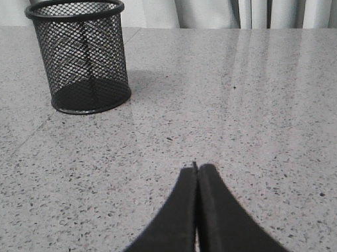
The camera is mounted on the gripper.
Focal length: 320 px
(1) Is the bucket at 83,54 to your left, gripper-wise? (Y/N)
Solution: Y.
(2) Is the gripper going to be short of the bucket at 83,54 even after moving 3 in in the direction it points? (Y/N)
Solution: Y.
